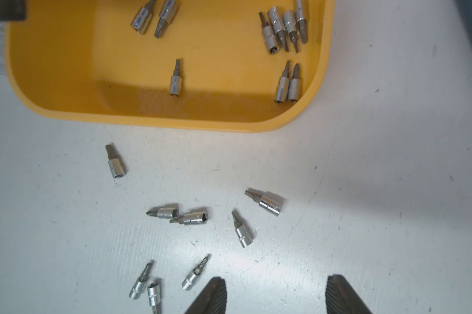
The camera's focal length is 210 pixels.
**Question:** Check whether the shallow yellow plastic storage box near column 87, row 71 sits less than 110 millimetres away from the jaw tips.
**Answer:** nope

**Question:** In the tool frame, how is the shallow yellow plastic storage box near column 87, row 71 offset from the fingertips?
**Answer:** 182 millimetres left, 72 millimetres up, 169 millimetres forward

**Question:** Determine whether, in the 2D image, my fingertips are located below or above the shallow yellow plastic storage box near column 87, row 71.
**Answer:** below

